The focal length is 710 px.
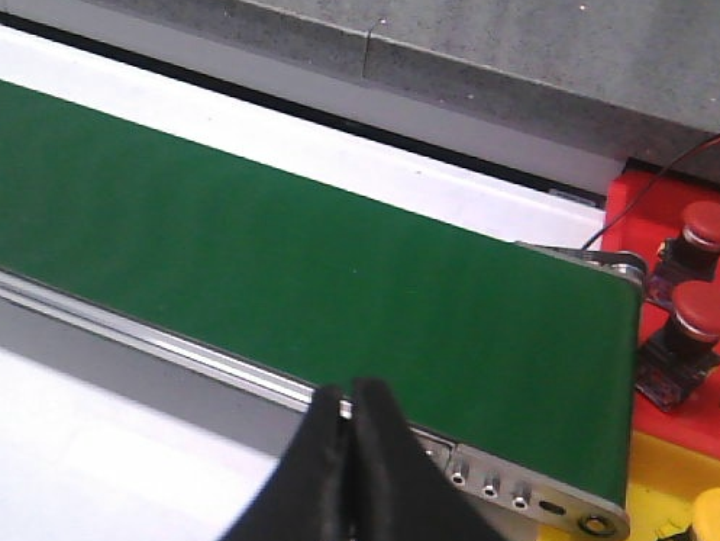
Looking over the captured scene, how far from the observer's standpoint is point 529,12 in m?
0.615

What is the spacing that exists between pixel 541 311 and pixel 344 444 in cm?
31.9

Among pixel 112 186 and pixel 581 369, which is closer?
pixel 581 369

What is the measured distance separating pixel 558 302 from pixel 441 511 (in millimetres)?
340

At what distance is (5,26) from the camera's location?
679 millimetres

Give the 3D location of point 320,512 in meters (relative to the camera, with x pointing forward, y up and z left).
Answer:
(0.077, -0.026, 0.004)

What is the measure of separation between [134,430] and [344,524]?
334 millimetres

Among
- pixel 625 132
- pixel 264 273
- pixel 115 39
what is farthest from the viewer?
pixel 115 39

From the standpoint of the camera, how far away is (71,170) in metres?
0.432

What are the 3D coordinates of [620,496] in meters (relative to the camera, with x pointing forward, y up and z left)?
(0.320, -0.098, -0.113)

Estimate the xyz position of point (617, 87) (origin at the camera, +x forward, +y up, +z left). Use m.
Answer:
(0.536, 0.137, -0.192)

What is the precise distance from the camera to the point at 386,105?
1.959 feet

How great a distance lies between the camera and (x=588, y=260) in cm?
43.6

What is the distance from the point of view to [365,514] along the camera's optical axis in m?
0.086

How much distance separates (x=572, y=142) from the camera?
554mm

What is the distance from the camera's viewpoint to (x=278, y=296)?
0.377 meters

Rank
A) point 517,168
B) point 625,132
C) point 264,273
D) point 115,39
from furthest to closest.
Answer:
point 115,39
point 517,168
point 625,132
point 264,273

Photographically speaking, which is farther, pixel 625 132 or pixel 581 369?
pixel 625 132

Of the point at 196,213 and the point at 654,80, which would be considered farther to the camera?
the point at 654,80

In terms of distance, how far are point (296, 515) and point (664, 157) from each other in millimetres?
521

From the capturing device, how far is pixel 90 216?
1.323ft

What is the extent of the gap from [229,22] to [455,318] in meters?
0.345

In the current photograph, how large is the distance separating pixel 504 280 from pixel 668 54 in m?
0.306
